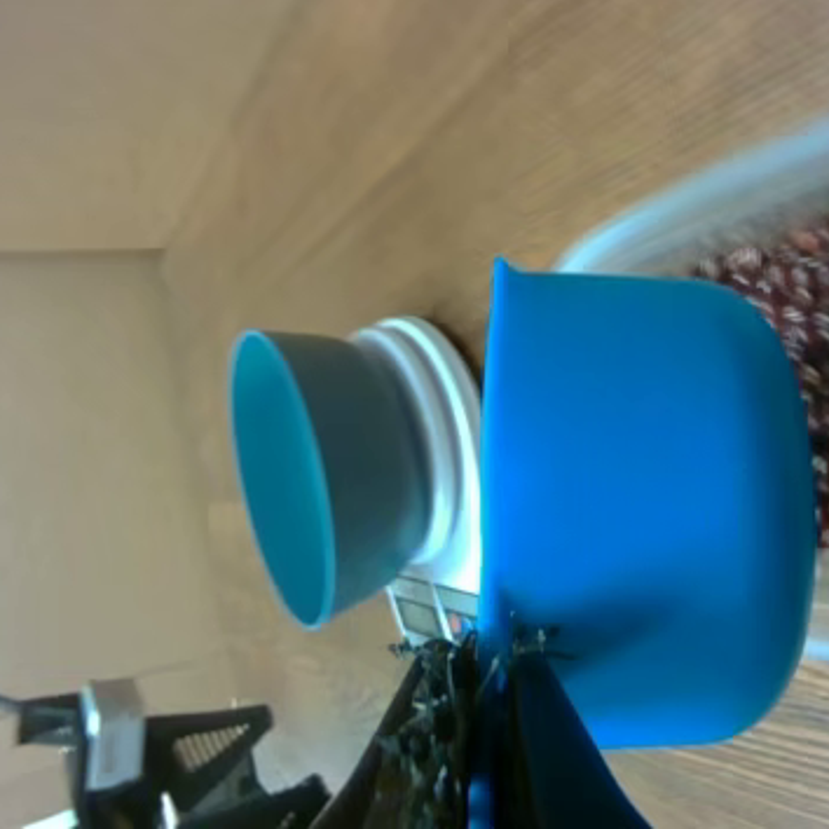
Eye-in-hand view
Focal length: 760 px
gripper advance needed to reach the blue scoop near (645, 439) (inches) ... 1
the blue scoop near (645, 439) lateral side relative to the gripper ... right
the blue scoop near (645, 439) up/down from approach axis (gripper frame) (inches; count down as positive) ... -1
